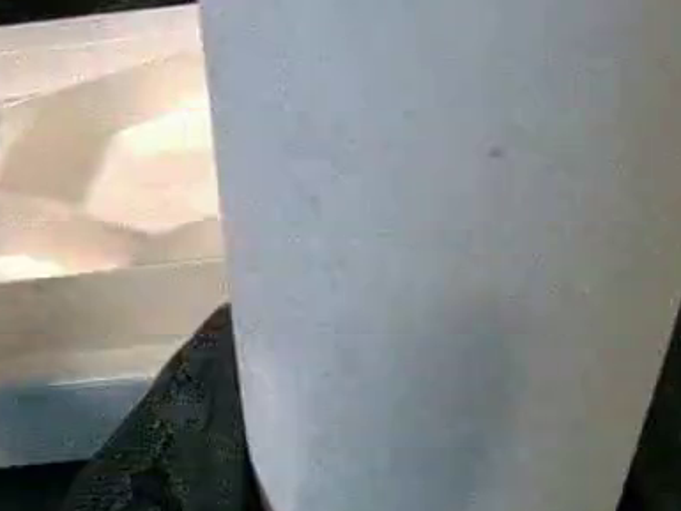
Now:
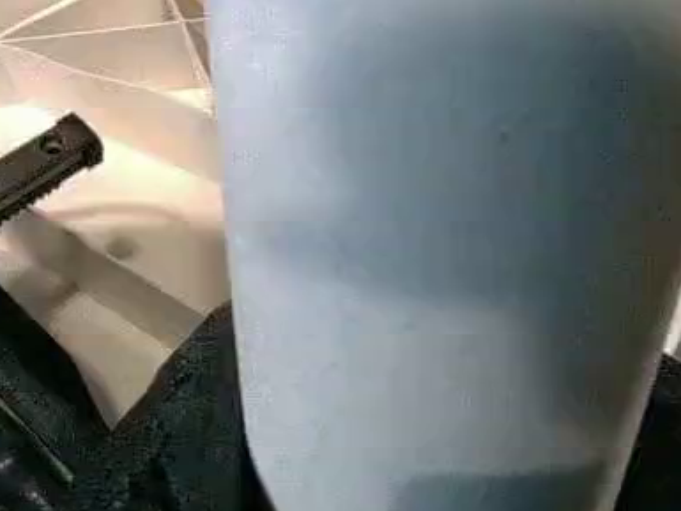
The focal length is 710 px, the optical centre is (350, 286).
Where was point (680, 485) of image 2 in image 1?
on the gripper
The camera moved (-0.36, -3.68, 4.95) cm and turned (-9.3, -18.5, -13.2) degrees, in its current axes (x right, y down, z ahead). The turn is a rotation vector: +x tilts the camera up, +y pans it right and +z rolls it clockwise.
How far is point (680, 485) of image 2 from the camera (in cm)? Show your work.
Same point in image 1: it moves with the camera, so can't triangulate
Depth by eye ≈ 6.5 cm
